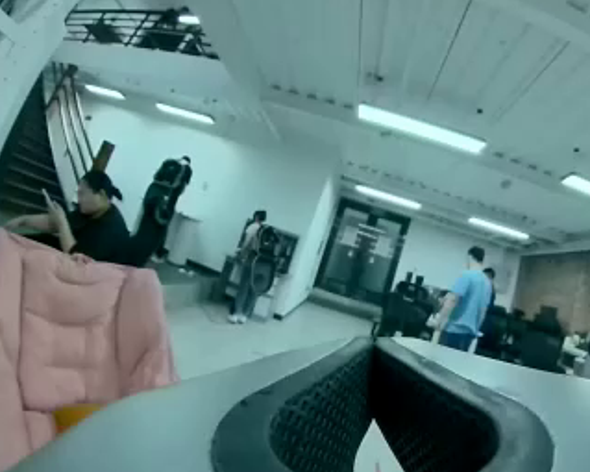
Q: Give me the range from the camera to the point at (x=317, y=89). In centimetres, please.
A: 301.3
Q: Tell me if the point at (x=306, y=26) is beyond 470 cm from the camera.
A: no
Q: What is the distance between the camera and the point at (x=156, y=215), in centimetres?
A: 184.2
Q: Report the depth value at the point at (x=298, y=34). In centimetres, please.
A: 219.2
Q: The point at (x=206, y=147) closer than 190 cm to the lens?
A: no
